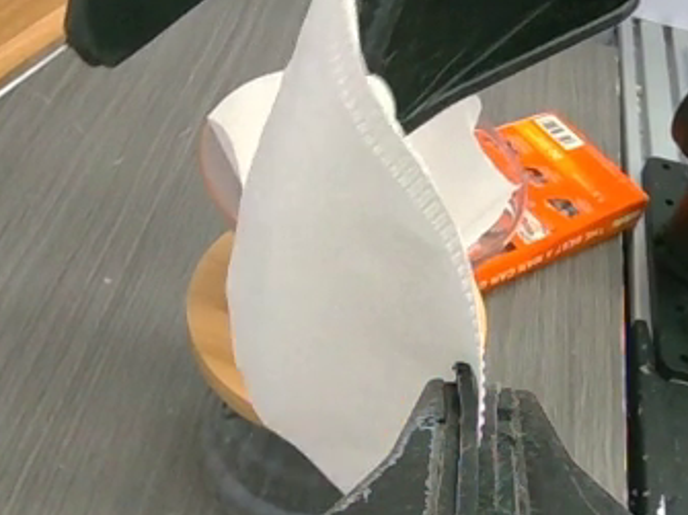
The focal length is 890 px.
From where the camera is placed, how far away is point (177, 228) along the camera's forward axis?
534 mm

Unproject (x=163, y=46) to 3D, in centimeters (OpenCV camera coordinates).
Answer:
(-12.2, -14.7, 65.4)

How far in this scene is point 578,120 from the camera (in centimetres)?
66.4

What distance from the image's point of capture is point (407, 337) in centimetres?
15.3

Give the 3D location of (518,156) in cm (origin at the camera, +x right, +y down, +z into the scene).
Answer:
(11.6, -6.7, 58.1)

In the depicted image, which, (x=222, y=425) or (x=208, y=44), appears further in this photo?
(x=208, y=44)

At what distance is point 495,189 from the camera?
0.30 m

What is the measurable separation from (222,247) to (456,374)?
241 millimetres

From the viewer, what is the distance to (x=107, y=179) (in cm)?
55.5

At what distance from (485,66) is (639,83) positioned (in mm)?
575

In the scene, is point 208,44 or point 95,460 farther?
point 208,44

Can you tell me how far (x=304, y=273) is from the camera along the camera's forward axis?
0.17 m

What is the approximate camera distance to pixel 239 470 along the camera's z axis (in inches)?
15.25

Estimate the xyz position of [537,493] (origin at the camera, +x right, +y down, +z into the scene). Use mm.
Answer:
(20, 25, 90)

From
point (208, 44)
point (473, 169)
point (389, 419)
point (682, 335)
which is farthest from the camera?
point (208, 44)

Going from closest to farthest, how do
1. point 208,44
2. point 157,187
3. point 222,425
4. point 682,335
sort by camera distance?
point 222,425
point 682,335
point 157,187
point 208,44

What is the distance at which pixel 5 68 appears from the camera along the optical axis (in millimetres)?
598

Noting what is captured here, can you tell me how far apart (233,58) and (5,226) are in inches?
8.37

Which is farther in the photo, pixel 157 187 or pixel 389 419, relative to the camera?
pixel 157 187

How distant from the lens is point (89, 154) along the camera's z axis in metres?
0.57

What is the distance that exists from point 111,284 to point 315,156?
14.49 inches

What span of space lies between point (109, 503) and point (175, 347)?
0.09 metres

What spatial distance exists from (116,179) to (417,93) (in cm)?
40.4
